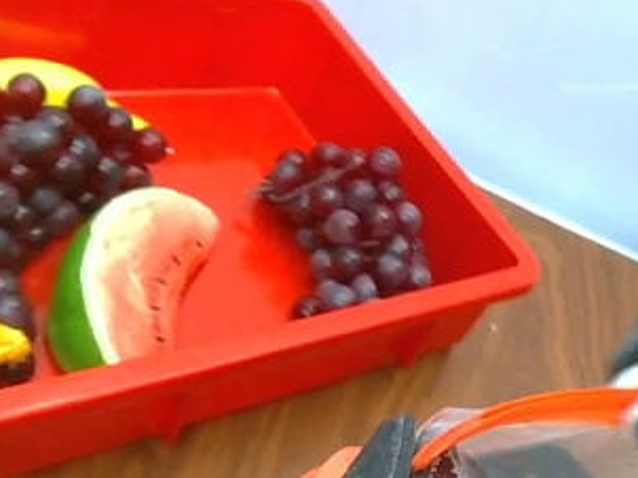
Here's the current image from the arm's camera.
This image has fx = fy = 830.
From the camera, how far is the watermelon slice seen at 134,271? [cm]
43.2 centimetres.
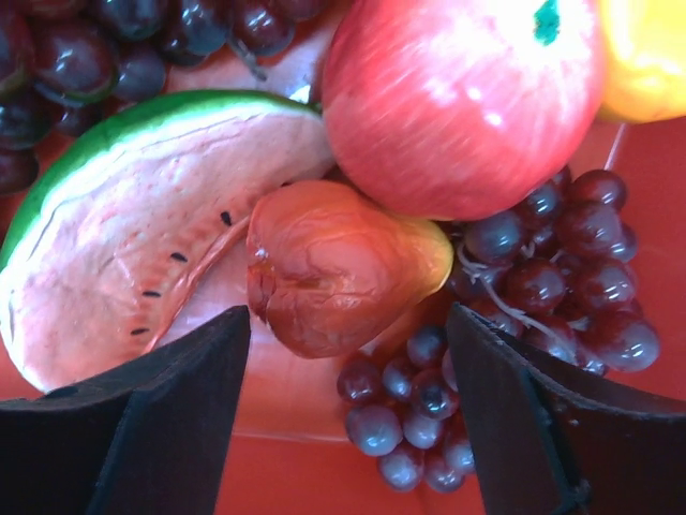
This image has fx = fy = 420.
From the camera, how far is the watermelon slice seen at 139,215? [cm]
13.2 centimetres.
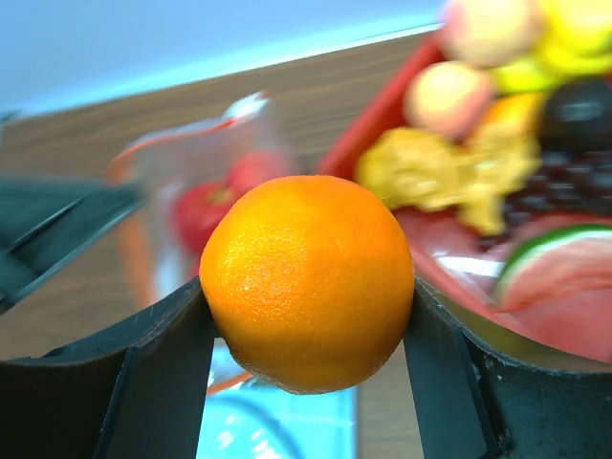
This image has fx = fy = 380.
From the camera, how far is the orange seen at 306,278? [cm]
10.7 centimetres.
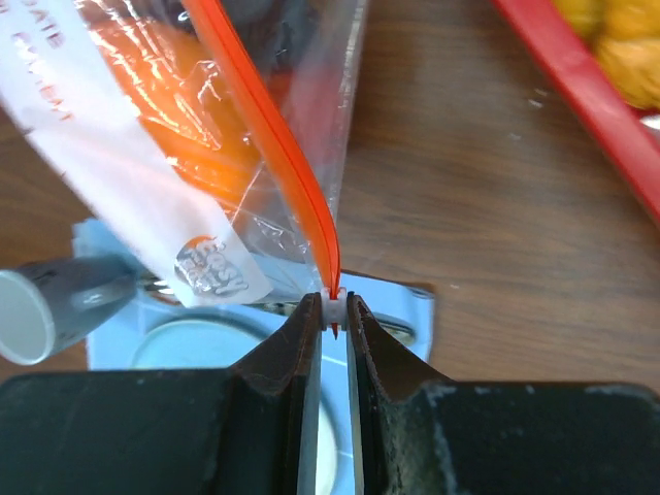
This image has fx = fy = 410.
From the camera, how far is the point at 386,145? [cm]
25.6 centimetres.
